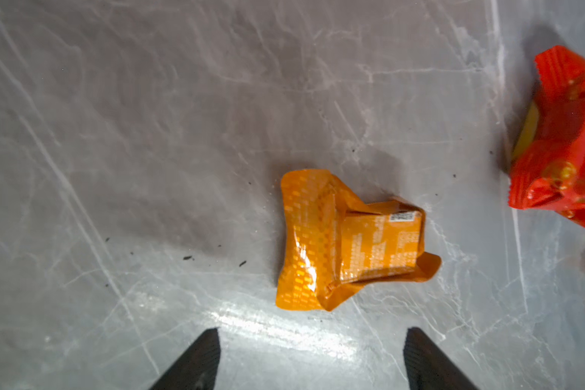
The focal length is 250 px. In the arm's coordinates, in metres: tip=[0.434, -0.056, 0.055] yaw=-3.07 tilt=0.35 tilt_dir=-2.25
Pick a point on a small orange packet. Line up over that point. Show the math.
Small orange packet: pixel (354, 243)
Going straight down, the gripper lands at: (297, 300)
Error right in the picture ≈ 0.027 m
Error up in the picture ≈ 0.025 m
Picture right, in the arm's axes = (cos(yaw), sin(yaw)) = (cos(-3.07), sin(-3.07)) = (-0.997, -0.072)
Picture up, in the arm's axes = (-sin(yaw), cos(yaw)) = (0.072, -0.997)
Move = error right · picture right + error up · picture up = 0.027 · (-0.997, -0.072) + 0.025 · (0.072, -0.997) = (-0.025, -0.027) m
Goal = tip + move = (0.434, -0.056) + (-0.025, -0.027) = (0.409, -0.083) m
Length of the move = √((-0.025)² + (-0.027)²) = 0.037 m
Already lined up (within 0.02 m)? 0.037 ≥ 0.02, so no
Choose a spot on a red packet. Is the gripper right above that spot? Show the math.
Red packet: pixel (583, 157)
Going straight down, the gripper lands at: (297, 300)
Error right in the picture ≈ 0.135 m
Error up in the picture ≈ 0.062 m
Picture right, in the arm's axes = (cos(yaw), sin(yaw)) = (cos(-3.07), sin(-3.07)) = (-0.997, -0.072)
Picture up, in the arm's axes = (-sin(yaw), cos(yaw)) = (0.072, -0.997)
Move = error right · picture right + error up · picture up = 0.135 · (-0.997, -0.072) + 0.062 · (0.072, -0.997) = (-0.130, -0.072) m
Goal = tip + move = (0.434, -0.056) + (-0.130, -0.072) = (0.304, -0.128) m
Length of the move = √((-0.130)² + (-0.072)²) = 0.149 m
Lined up (within 0.02 m)? 0.149 ≥ 0.02, so no
